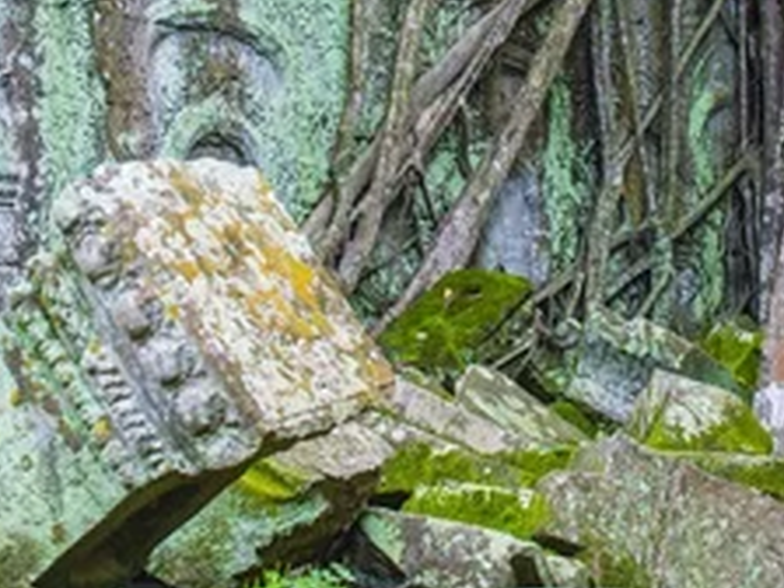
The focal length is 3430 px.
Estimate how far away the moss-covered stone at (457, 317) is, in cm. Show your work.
Edges: (403, 369), (512, 274)
Real size ≈ 35.1 cm
Size in pixels = √((512 − 403)² + (369 − 274)²) = 145 px
Distance = focal length × real size / size in pixels = 3430 × 35.1 / 145 = 830.3 cm
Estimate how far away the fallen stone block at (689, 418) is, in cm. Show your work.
Edges: (631, 411), (771, 451)
Real size ≈ 26.7 cm
Size in pixels = √((771 − 631)² + (451 − 411)²) = 146 px
Distance = focal length × real size / size in pixels = 3430 × 26.7 / 146 = 627.3 cm
